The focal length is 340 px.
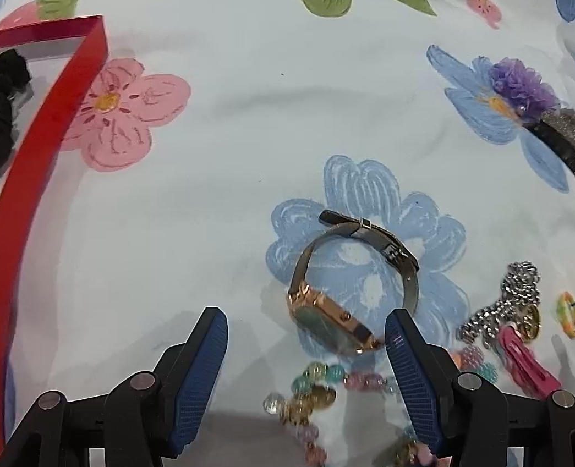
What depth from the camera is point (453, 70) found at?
0.819ft

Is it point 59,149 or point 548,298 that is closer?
point 59,149

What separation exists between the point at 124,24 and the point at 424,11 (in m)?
0.296

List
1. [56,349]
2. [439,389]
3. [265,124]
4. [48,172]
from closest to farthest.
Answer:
[439,389] < [56,349] < [48,172] < [265,124]

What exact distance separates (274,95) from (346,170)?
59 millimetres

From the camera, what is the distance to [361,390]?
0.429 ft

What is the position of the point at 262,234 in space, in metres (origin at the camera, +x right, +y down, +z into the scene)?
(-0.011, 0.000, 0.148)

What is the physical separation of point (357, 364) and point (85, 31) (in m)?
0.237

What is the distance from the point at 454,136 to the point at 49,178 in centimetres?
23.8

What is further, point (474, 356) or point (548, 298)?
point (548, 298)

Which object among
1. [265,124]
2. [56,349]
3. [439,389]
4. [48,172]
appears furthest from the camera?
[265,124]

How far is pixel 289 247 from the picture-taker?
149 mm

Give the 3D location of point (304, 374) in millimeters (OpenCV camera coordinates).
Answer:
(6, 57, 129)

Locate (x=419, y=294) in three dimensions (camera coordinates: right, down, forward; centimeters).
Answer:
(6.4, 3.0, 15.7)

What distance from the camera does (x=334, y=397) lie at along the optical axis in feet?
0.415

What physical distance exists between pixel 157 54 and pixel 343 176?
0.134 m

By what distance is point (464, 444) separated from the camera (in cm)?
5.3

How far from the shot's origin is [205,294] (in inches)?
5.22

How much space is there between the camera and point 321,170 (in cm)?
16.8

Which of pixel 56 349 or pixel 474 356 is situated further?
pixel 474 356

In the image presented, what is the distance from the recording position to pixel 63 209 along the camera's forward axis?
0.130 meters

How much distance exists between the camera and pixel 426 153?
190 millimetres

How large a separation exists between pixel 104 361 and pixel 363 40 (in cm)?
25.8
